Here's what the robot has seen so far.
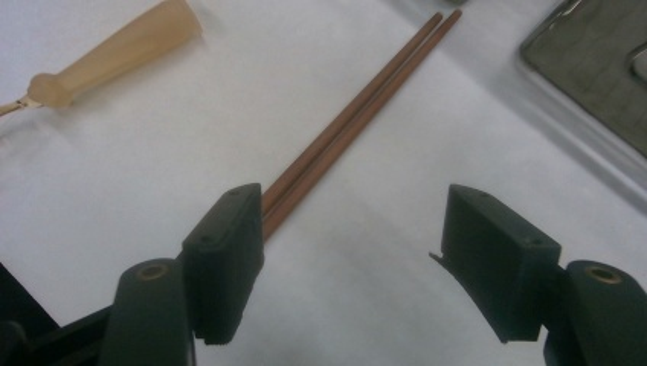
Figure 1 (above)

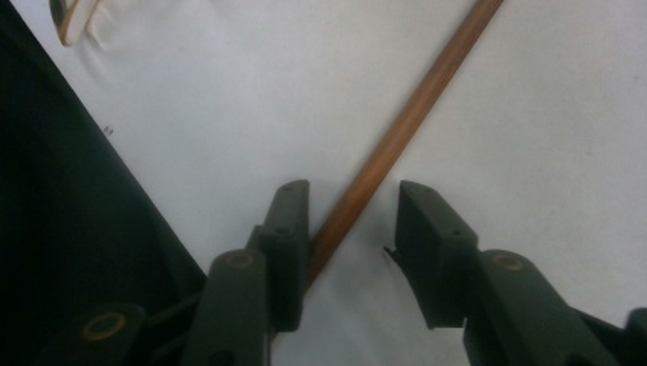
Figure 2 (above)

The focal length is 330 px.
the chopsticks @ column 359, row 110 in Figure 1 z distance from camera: 7 in
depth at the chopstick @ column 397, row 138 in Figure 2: 4 in
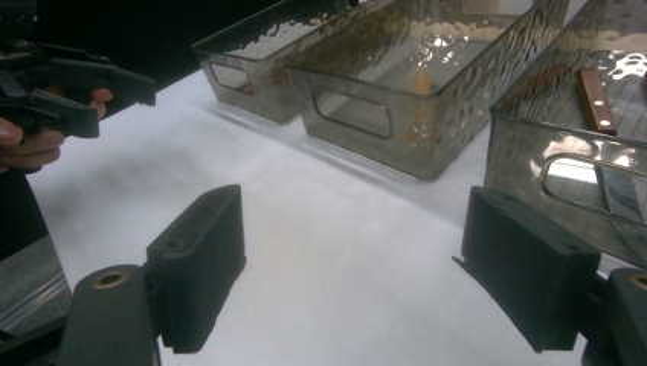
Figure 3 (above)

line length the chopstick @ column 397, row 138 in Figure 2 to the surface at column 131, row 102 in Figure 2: 3 in
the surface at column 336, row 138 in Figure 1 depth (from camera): 6 in
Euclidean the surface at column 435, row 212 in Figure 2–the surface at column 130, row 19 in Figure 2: 4 in
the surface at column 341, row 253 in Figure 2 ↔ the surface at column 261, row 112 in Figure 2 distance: 2 in
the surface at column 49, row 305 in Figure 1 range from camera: 6 in
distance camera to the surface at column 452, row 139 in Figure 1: 7 in
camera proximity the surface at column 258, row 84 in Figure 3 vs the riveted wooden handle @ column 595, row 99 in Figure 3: The riveted wooden handle @ column 595, row 99 in Figure 3
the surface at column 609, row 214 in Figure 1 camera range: 6 in
